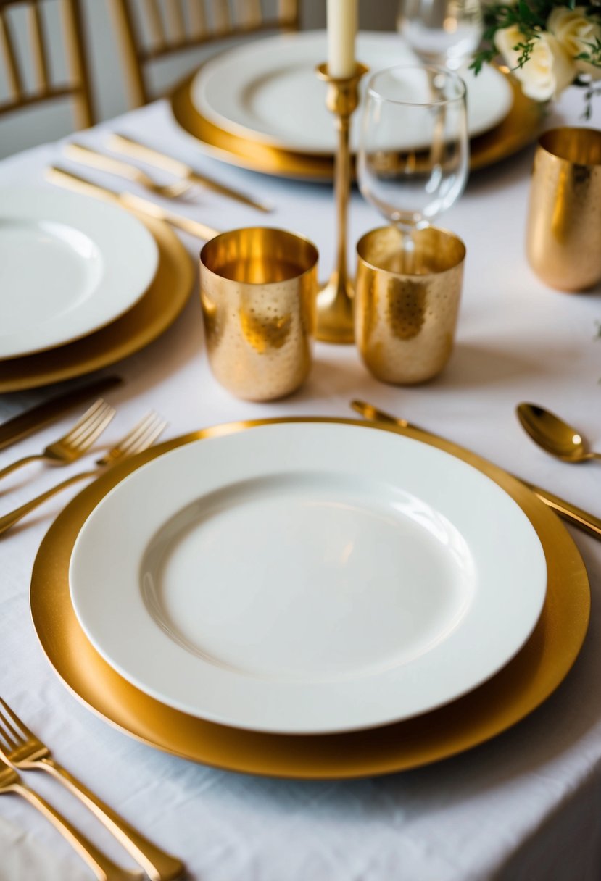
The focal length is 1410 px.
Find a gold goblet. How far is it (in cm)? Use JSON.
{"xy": [258, 309], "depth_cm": 94.2}
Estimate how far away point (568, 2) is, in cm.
102.1
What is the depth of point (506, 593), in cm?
80.7
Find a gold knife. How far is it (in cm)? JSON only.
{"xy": [129, 203], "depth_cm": 121.6}
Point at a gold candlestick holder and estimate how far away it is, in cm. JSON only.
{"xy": [342, 185], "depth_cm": 106.0}
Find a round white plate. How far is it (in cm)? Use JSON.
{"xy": [306, 577], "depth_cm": 84.4}
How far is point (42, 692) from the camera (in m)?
0.80
